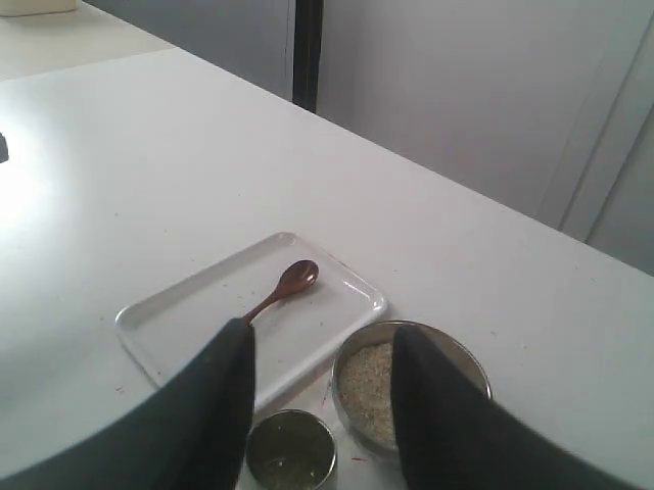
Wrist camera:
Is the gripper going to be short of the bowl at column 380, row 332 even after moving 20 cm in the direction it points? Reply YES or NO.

YES

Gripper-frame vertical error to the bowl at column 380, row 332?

Down by 20.4 cm

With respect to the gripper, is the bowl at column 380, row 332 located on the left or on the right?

Right

